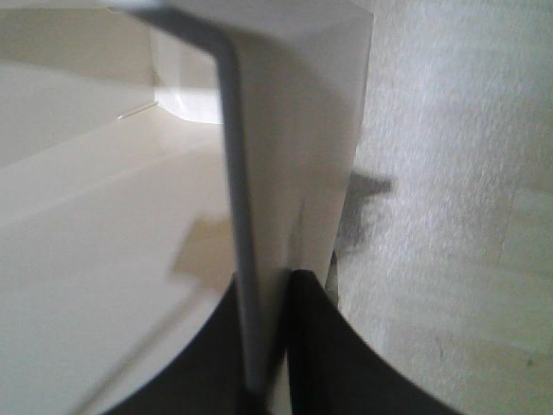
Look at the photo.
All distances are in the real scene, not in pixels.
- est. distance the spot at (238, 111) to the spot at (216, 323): 4.3 cm
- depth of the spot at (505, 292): 72.4 cm
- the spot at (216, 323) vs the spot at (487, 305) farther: the spot at (487, 305)
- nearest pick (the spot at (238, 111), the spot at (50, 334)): the spot at (238, 111)
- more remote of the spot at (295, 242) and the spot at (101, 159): the spot at (101, 159)
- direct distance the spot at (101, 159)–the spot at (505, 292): 60.9 cm
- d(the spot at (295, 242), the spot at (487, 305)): 70.2 cm
